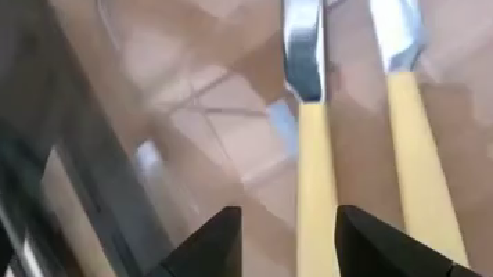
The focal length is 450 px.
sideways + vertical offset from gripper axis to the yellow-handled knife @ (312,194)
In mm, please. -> Go 16 mm right and 24 mm down.
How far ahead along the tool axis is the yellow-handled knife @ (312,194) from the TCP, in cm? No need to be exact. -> 7 cm from the fingertips.
